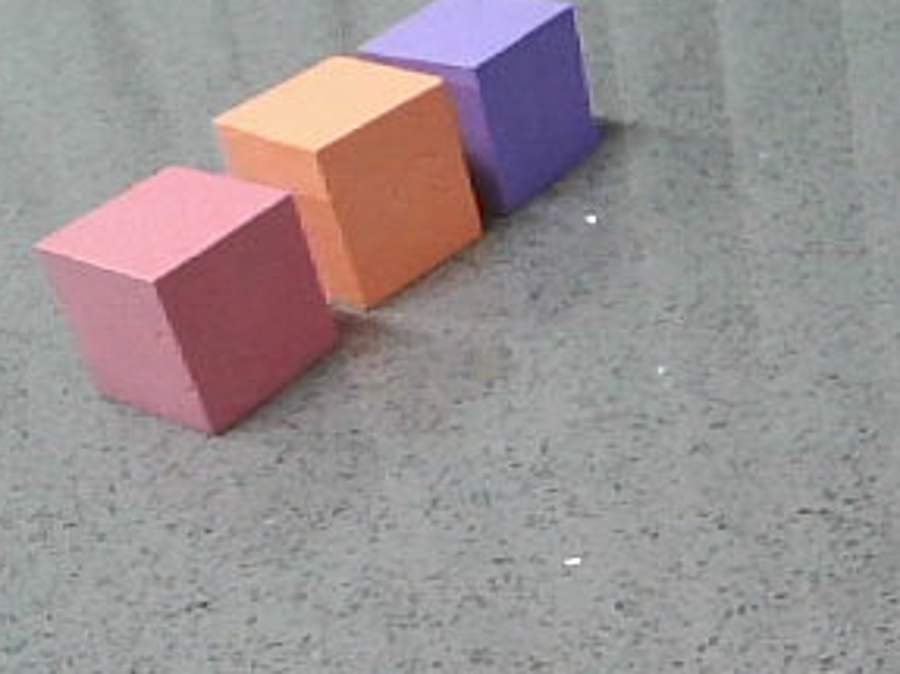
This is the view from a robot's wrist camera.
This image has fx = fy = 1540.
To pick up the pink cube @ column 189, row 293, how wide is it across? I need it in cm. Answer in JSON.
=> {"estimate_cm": 8.3}
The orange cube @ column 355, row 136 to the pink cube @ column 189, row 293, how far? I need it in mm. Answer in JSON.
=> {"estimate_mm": 87}
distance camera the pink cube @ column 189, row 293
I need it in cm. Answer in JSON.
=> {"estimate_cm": 47.6}
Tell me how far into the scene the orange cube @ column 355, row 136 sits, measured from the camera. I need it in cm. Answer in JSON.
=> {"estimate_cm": 52.3}
